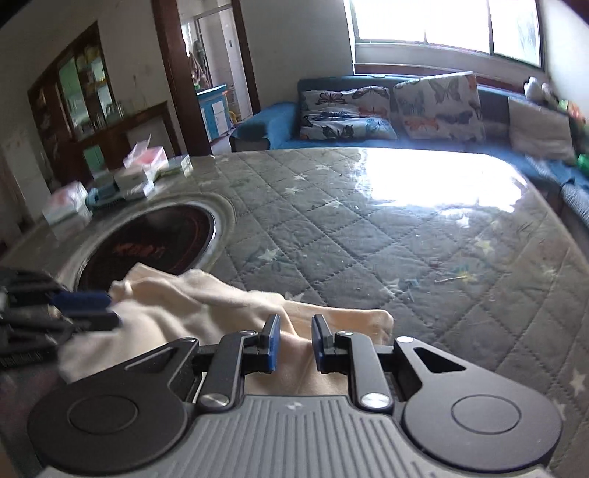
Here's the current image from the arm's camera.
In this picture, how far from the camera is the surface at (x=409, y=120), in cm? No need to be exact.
150 cm, roughly.

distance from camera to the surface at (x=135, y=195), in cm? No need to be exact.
Looks like 47 cm.

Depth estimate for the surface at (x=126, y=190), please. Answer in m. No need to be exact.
Approximately 0.50 m.

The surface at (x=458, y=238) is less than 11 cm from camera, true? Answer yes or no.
no

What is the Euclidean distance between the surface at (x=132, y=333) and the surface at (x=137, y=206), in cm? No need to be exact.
Estimated: 37 cm.

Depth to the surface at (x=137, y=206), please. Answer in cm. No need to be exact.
45 cm.

